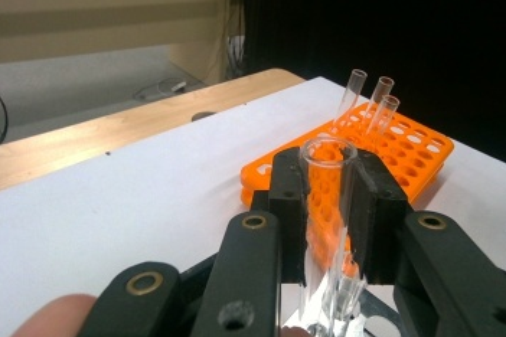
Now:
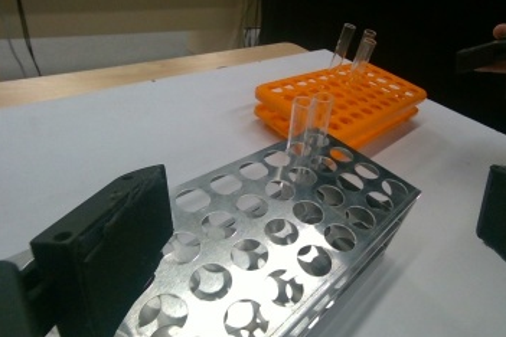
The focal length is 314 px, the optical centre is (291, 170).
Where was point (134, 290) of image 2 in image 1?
on the gripper
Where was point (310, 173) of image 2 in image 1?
out of view
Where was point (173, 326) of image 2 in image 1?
out of view
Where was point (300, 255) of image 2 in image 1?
out of view
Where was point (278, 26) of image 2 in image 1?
[264, 36]
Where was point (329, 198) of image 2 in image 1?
out of view
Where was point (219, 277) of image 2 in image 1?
out of view
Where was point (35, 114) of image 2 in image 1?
out of view
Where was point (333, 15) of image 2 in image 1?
[322, 22]
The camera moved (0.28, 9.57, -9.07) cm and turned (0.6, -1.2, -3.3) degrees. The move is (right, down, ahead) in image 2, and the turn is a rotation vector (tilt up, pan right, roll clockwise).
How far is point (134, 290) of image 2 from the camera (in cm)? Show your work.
In image 1: it moves with the camera, so can't triangulate
Depth ~ 7.2 cm
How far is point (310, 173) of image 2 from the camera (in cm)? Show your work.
In image 1: out of view, so can't triangulate
Depth ~ 21.5 cm
